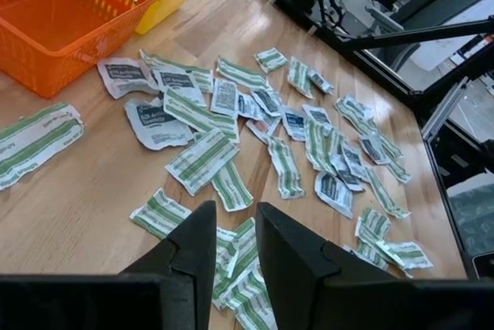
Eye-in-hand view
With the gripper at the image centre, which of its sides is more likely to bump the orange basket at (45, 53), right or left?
Left
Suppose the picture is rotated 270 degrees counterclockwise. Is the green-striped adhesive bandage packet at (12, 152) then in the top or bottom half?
Top
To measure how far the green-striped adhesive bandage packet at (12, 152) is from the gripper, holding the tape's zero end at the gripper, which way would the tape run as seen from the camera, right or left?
Left
